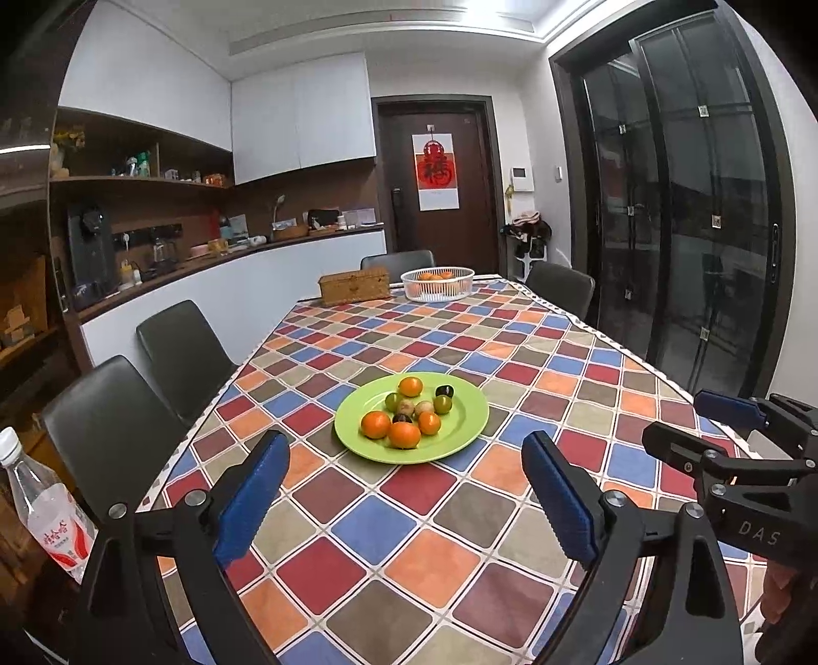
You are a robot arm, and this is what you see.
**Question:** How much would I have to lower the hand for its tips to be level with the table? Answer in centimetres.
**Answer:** 19.4

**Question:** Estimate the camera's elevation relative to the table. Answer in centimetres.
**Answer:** 27.8

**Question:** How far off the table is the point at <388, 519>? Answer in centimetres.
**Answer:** 0.0

